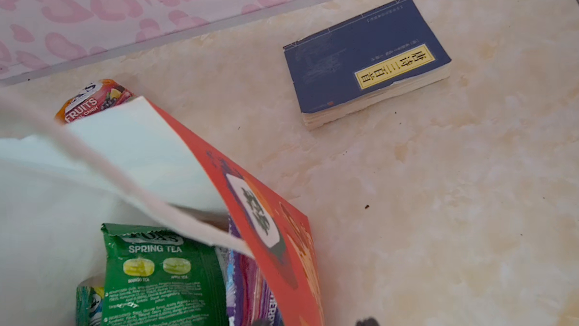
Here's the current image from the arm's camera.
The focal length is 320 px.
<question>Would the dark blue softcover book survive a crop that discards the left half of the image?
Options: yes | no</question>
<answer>yes</answer>
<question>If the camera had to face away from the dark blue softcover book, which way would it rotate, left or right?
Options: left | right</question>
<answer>left</answer>
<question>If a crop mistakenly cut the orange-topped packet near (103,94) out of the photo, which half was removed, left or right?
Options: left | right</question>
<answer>left</answer>
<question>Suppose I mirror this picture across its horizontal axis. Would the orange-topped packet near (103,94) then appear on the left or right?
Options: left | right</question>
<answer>left</answer>
